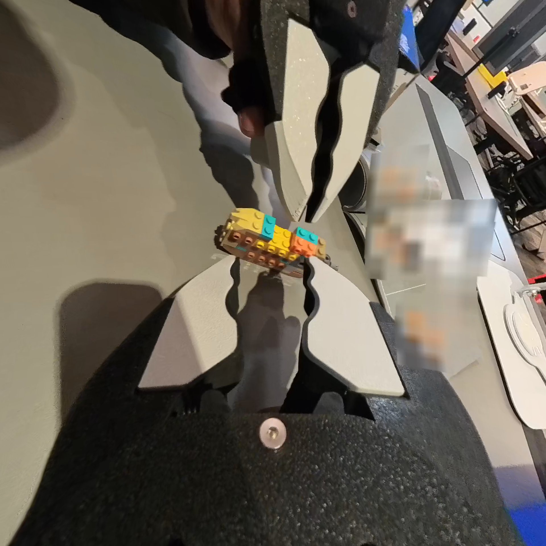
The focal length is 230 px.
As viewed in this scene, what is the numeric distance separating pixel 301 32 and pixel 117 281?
0.157 metres

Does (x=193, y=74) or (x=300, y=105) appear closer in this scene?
(x=300, y=105)

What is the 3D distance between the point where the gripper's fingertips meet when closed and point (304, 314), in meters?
0.060

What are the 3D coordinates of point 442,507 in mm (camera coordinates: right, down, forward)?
(30, 42, 41)

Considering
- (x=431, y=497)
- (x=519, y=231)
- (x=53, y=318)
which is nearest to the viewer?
(x=431, y=497)

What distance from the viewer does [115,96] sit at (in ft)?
0.562

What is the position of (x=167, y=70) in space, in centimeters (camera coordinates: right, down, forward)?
(-9.4, -18.0, 20.4)

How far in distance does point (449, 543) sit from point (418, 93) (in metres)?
0.730

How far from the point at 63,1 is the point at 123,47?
0.158 feet

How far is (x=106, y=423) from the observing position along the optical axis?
0.054 m

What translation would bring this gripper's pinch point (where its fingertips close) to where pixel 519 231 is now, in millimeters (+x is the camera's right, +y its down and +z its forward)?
(3140, -527, 2777)

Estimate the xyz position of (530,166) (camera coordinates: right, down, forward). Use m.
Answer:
(3.052, -1.261, 2.712)

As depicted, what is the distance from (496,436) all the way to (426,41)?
2.513 metres

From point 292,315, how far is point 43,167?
18.0 centimetres

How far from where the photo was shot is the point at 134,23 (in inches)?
8.12

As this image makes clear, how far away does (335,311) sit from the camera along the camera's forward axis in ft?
0.292

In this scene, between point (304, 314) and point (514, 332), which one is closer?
point (304, 314)

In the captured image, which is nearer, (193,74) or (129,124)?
(129,124)

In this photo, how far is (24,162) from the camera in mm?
130

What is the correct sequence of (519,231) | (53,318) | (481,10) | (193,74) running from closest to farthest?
(53,318) → (193,74) → (519,231) → (481,10)

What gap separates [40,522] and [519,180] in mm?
4384

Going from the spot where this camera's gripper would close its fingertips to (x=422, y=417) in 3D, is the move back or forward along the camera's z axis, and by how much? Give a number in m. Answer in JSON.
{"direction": "back", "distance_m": 0.087}

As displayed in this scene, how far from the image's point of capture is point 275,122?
0.116 metres

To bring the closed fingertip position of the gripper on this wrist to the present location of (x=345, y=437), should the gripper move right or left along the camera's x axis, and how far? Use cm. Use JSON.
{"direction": "right", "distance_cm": 1.6}

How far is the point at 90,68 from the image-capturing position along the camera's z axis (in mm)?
170

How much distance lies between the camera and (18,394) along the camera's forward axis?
0.325ft

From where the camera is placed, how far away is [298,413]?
151 mm
